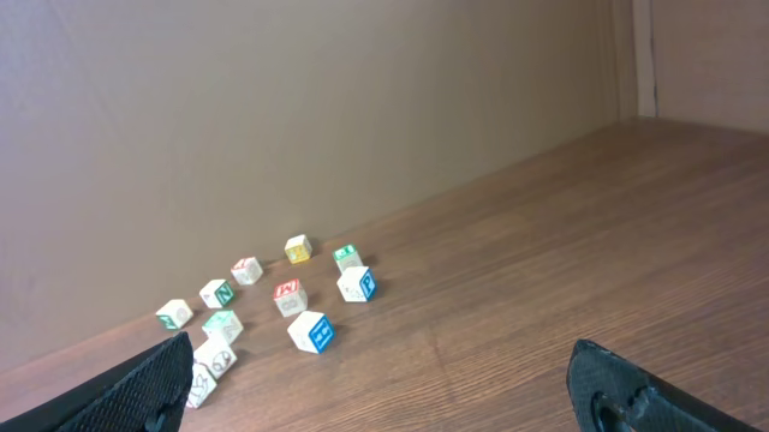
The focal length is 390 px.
Q1. Is the pale wooden football-marked cube located at (310, 329) within a radius of 20 cm around the gripper fingertips? Return a boolean.
A1. false

